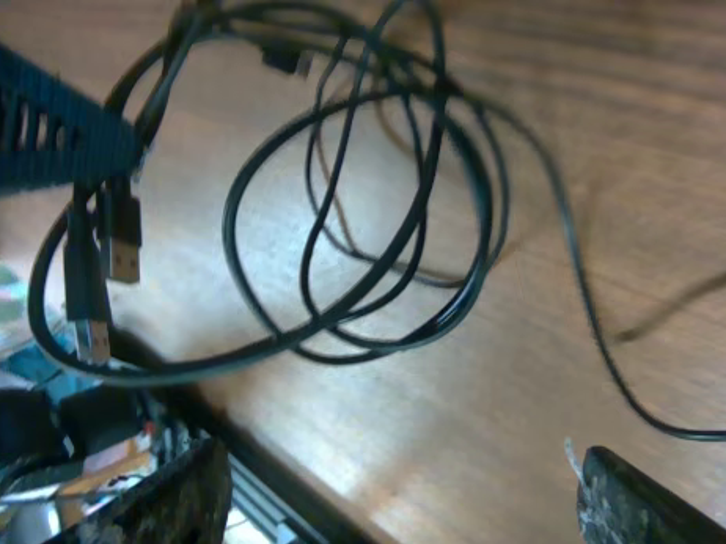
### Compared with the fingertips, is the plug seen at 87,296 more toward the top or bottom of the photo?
Top

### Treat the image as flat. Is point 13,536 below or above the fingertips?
Below

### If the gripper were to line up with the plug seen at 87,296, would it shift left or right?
Left

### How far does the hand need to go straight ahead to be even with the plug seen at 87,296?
~6.6cm

